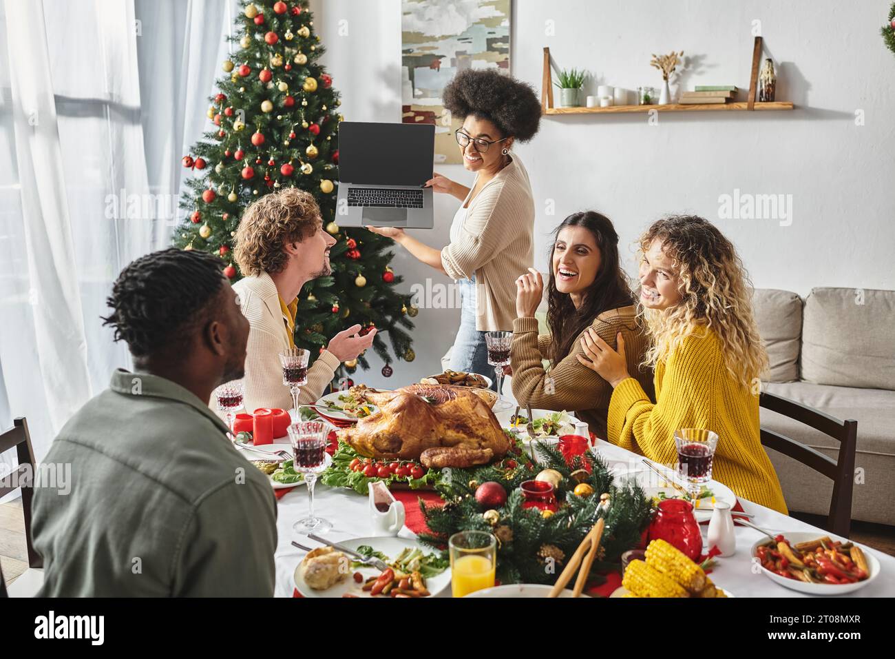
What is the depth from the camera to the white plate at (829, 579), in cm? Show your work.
Edges: (752, 554), (879, 572)
Actual size across the line of sight ≈ 20.9 cm
Size in the image = √((879 − 752)² + (572 − 554)²) = 128 px
Focal length ≈ 750 px
Distance from the camera = focal length × actual size ÷ size in the image = 750 × 20.9 ÷ 128 = 122.5 cm
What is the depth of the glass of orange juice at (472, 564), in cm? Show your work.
Edges: (467, 530), (467, 595)
Actual size across the line of sight ≈ 10.2 cm
Size in the image = 595 − 530 = 65 px
Distance from the camera = focal length × actual size ÷ size in the image = 750 × 10.2 ÷ 65 = 117.7 cm
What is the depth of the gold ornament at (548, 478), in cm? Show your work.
Edges: (537, 474), (560, 484)
Actual size across the line of sight ≈ 5.1 cm
Size in the image = √((560 − 537)² + (484 − 474)²) = 25 px
Distance from the camera = focal length × actual size ÷ size in the image = 750 × 5.1 ÷ 25 = 153.0 cm
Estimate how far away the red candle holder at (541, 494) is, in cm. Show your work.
Edges: (522, 496), (555, 496)
Actual size across the line of sight ≈ 6.5 cm
Size in the image = 555 − 522 = 33 px
Distance from the camera = focal length × actual size ÷ size in the image = 750 × 6.5 ÷ 33 = 147.7 cm
